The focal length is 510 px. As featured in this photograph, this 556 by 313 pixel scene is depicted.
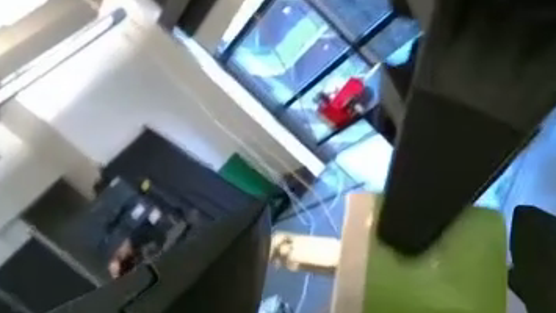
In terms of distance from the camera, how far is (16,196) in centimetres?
476.1

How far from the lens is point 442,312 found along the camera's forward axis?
107mm

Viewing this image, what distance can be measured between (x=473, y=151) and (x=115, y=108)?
206.25 inches

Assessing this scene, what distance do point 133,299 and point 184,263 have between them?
0.012m

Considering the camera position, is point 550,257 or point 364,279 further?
point 364,279

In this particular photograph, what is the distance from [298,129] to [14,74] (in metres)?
2.595

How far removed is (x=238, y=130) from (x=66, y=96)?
1.633m

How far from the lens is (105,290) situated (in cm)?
7.1

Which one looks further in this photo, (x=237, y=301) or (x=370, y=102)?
(x=370, y=102)

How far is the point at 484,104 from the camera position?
4.33 inches

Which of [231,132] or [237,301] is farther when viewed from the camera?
[231,132]

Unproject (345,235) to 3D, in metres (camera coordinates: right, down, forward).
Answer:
(0.016, 0.018, 0.116)

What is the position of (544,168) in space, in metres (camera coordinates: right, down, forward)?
(1.318, 0.061, 2.369)

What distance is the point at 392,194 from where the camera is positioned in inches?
4.36

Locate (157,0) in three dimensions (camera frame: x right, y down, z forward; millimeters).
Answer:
(-1105, -1452, 4826)

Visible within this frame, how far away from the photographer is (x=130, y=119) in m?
5.112

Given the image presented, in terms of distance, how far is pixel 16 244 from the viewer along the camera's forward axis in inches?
182.13

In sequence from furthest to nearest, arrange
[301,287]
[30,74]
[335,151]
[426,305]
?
[335,151], [30,74], [301,287], [426,305]

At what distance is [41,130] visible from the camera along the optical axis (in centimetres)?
489.9

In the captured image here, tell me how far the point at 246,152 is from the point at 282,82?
2.835ft

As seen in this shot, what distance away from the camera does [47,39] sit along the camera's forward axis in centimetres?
472.0

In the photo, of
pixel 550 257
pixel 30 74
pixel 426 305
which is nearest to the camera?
pixel 550 257

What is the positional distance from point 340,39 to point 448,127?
4527 mm
